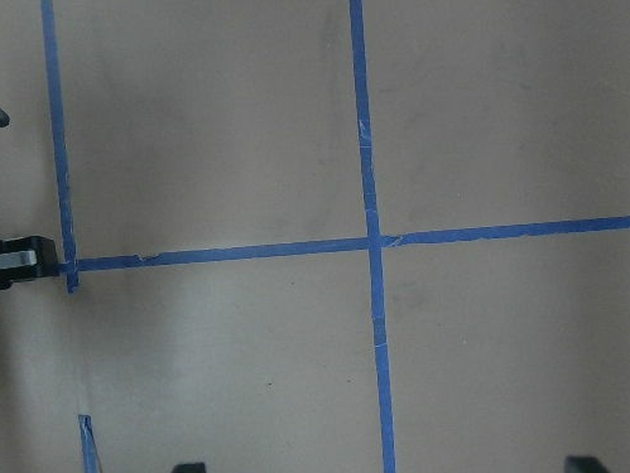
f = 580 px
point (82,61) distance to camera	47.7 cm
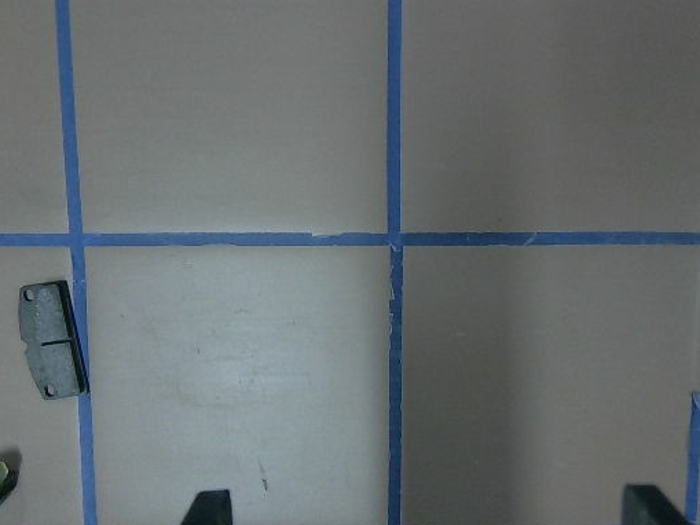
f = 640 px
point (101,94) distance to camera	47.3 cm
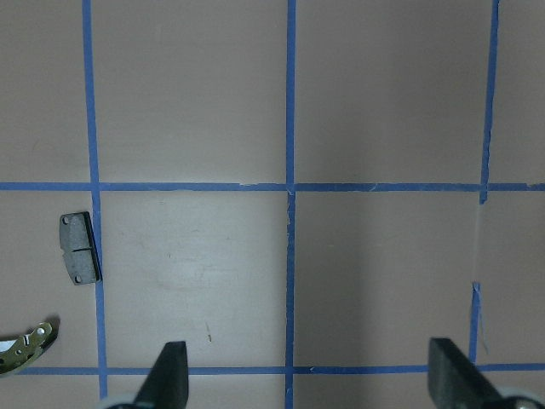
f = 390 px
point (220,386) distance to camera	51.4 cm
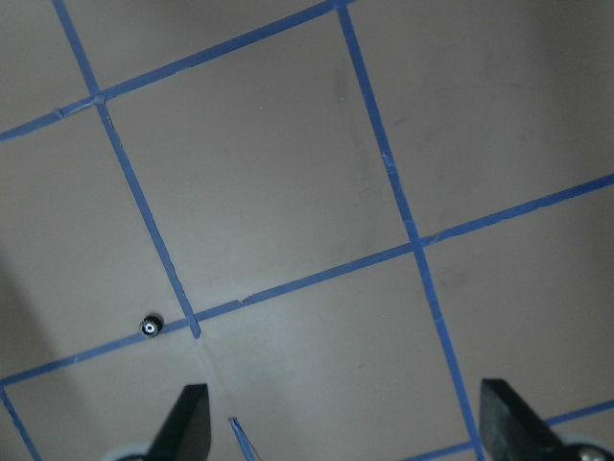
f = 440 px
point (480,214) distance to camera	43.8 cm
